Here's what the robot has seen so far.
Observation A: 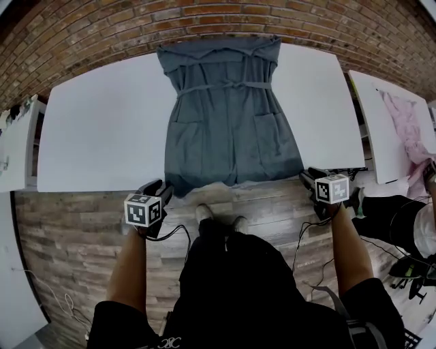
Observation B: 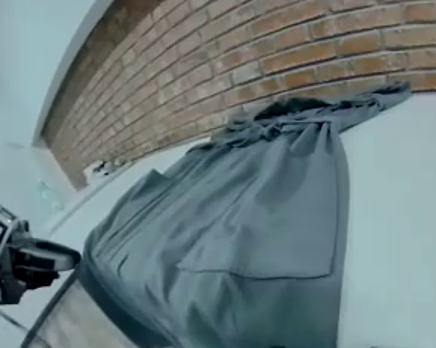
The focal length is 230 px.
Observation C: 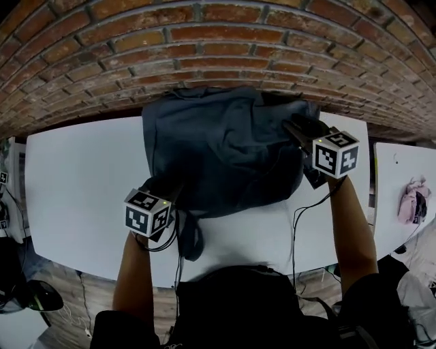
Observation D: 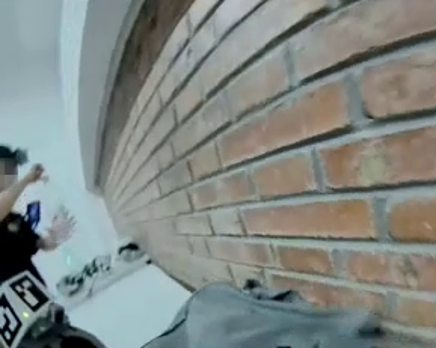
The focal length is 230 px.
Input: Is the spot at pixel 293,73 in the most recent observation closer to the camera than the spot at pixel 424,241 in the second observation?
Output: no
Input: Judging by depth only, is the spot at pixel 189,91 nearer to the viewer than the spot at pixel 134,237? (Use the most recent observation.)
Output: yes
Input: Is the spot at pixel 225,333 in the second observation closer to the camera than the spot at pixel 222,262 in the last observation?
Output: yes
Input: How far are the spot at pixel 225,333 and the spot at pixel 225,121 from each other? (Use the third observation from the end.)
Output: 85.5 cm
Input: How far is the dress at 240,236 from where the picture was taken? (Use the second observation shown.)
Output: 18.7 cm
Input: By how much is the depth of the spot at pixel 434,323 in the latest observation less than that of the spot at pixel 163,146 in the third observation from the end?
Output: 112.8 cm
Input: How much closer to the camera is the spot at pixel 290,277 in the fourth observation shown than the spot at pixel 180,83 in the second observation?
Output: 66.0 cm
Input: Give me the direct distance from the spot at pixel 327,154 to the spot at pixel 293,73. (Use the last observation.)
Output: 9.5 cm
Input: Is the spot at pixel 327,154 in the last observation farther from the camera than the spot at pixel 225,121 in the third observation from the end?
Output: no
